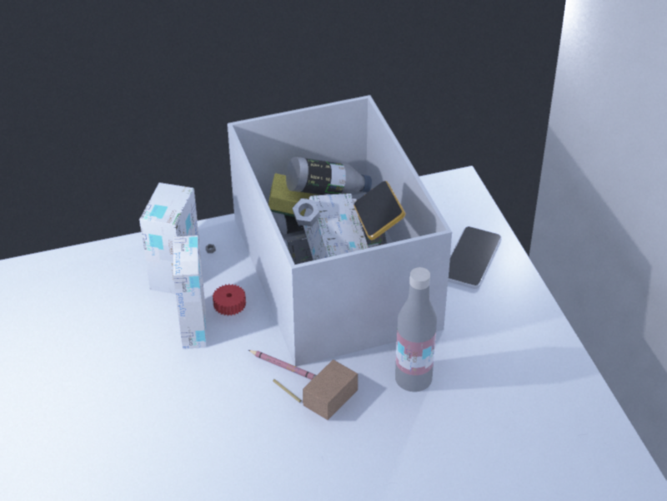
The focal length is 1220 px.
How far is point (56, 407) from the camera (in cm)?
192.7
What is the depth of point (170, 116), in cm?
393.8
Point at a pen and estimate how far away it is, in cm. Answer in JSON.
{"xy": [283, 364], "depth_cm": 198.0}
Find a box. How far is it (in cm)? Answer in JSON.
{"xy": [330, 389], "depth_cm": 190.0}
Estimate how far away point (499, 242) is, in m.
2.20
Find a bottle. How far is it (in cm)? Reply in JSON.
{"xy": [324, 177], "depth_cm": 210.0}
